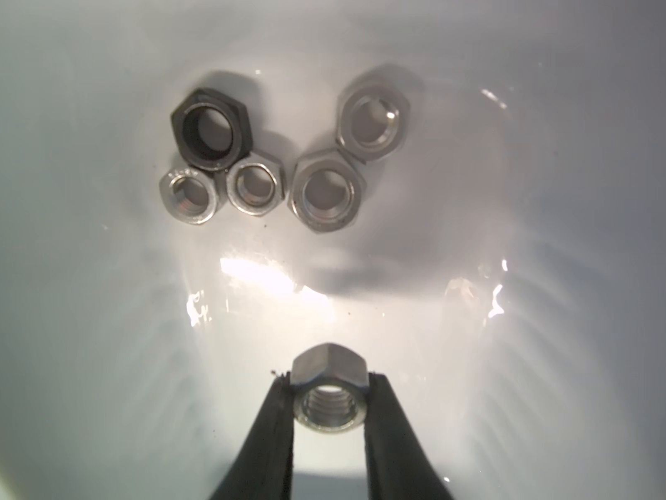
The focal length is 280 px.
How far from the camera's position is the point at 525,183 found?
0.099 m

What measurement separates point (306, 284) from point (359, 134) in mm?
56

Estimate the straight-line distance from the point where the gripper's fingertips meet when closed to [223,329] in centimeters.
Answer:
5.0

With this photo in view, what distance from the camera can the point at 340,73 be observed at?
82 mm

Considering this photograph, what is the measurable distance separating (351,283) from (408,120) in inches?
2.30

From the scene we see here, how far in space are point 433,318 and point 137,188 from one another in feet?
0.406

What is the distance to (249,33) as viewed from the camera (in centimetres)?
7.6

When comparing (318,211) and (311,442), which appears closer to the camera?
(318,211)

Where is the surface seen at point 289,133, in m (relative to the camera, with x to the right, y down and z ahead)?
(-0.014, -0.035, 0.088)

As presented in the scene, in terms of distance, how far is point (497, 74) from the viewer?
0.083m

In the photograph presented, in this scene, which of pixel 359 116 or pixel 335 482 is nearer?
pixel 359 116

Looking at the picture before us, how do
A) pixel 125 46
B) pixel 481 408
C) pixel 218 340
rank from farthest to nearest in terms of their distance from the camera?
1. pixel 481 408
2. pixel 218 340
3. pixel 125 46

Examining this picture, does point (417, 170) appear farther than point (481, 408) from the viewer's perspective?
No

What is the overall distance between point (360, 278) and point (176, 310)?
7.5 cm

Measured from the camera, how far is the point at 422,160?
0.096 meters

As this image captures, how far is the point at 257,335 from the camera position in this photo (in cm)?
12.0

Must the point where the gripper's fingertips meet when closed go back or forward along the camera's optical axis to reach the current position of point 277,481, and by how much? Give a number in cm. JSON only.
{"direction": "back", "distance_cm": 3.9}

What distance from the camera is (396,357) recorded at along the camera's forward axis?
13.2 centimetres

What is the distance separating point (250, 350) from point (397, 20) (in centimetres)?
12.3

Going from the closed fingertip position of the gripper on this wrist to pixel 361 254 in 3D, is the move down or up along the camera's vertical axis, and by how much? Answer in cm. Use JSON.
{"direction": "up", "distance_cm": 4.7}

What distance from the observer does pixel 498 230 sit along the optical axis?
108 mm

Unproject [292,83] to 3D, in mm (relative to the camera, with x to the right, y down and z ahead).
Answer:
(-12, -46, 82)

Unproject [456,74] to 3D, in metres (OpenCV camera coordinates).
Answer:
(0.036, -0.048, 0.084)

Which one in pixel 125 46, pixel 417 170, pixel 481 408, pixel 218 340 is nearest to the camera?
pixel 125 46

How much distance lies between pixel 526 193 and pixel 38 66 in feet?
0.481

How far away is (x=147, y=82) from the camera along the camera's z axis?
7.7cm

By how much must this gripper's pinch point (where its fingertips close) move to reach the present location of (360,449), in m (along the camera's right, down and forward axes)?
(0.020, 0.052, 0.059)
